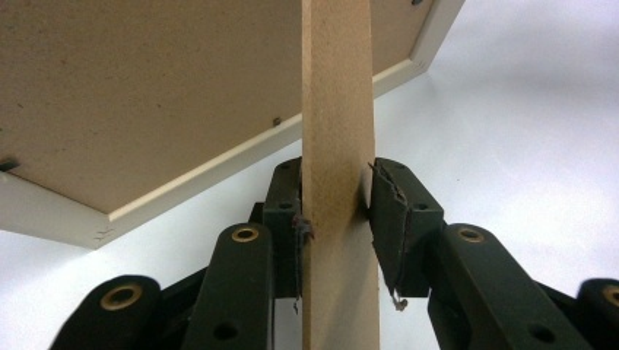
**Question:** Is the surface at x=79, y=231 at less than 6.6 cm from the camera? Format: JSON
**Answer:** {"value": false}

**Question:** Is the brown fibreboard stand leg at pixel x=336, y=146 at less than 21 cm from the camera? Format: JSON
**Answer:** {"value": true}

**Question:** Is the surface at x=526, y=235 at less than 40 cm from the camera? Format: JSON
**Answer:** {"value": true}

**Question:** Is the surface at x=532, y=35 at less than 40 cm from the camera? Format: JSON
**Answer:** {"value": true}

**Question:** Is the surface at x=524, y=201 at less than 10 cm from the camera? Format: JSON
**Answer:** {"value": false}

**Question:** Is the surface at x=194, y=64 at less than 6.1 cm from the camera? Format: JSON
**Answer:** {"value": false}

